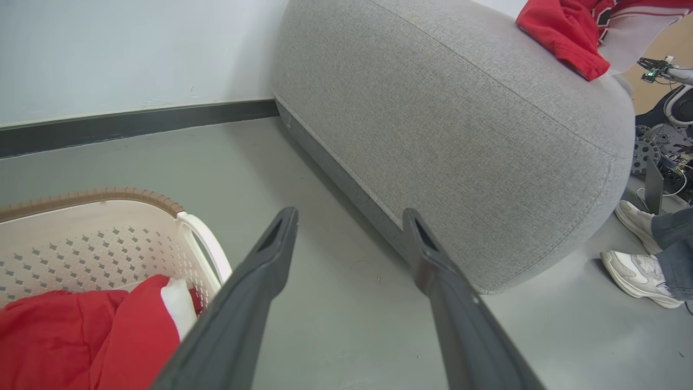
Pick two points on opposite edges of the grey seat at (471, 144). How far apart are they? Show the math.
True size ≈ 51.3 cm
Opposite edges: (280, 33), (603, 221)
Size in the image = sqrt((603 - 280)^2 + (221 - 33)^2) = 374 px
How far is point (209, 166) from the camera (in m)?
0.471
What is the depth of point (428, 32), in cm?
30.0
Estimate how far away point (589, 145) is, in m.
0.243
